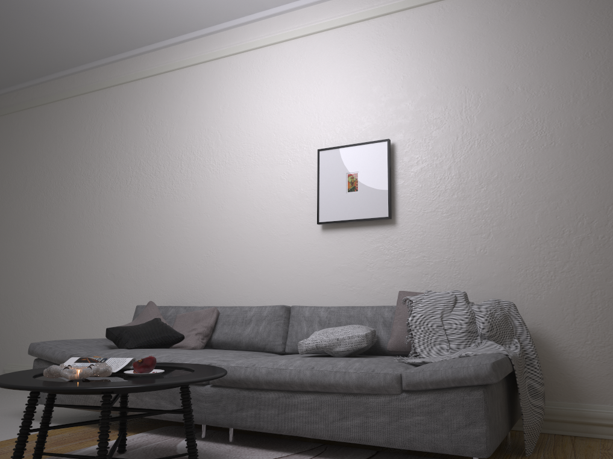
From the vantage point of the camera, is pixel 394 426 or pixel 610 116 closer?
pixel 394 426

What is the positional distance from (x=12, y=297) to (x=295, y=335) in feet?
12.0

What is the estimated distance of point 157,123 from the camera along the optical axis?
5010 mm

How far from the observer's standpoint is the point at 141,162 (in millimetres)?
5034

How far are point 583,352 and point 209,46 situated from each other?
3.86 metres

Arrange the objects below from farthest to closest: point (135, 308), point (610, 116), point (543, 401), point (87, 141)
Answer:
point (87, 141)
point (135, 308)
point (610, 116)
point (543, 401)

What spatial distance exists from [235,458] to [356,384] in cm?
69

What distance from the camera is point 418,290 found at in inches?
141

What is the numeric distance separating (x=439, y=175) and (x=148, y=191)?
2.70 m

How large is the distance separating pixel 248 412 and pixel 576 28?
3.03 metres

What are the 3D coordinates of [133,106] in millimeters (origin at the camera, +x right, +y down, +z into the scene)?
(-1658, -1183, 5197)

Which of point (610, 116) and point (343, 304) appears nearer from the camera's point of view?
point (610, 116)

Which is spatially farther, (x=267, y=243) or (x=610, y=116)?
(x=267, y=243)

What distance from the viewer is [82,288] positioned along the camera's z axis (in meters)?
5.19

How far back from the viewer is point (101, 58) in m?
5.42

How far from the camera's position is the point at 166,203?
4815mm

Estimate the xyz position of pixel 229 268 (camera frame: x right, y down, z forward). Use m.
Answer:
(-0.63, 0.32, 4.38)

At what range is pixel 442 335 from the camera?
2.92 metres

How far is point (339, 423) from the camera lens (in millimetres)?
2503

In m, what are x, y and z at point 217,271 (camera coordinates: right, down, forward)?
(-0.73, 0.35, 4.43)

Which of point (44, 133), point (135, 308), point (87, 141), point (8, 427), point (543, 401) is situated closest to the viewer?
point (543, 401)

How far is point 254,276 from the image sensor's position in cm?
425

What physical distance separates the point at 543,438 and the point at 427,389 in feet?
3.62
